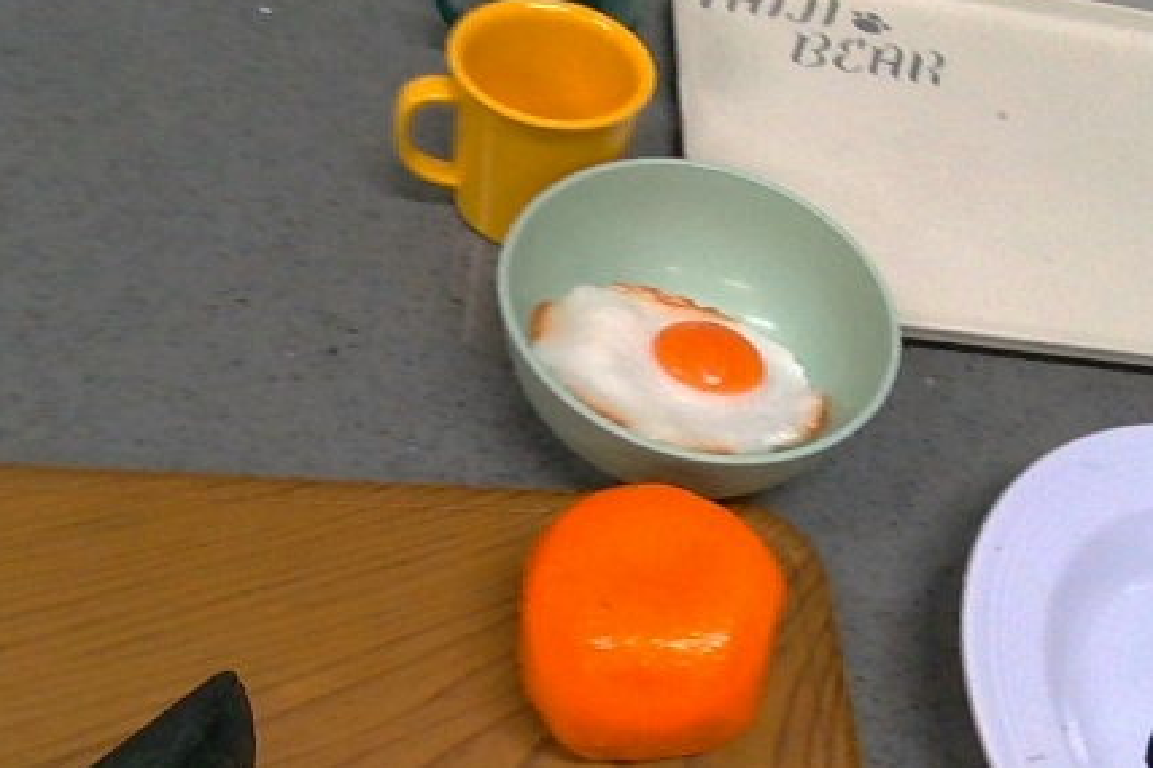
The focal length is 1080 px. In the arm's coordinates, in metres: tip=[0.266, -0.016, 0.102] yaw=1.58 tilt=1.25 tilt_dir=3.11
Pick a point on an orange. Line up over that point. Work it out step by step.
Orange: at (647, 621)
Spot straight below the gripper: below the picture
Error right in the picture ≈ 0.021 m
Error up in the picture ≈ 0.104 m
Picture right, in the arm's axes = (cos(yaw), sin(yaw)) = (cos(1.58), sin(1.58)) = (-0.009, 1.000)
Picture up, in the arm's axes = (-sin(yaw), cos(yaw)) = (-1.000, -0.009)
Move = error right * picture right + error up * picture up = 0.021 * (-0.009, 1.000) + 0.104 * (-1.000, -0.009) = (-0.104, 0.020) m
Target = tip + move = (0.266, -0.016) + (-0.104, 0.020) = (0.162, 0.004) m
Length of the move = sqrt((-0.104)^2 + 0.020^2) = 0.106 m
Lined up before moving (within 0.02 m)? 0.106 >= 0.02, so no
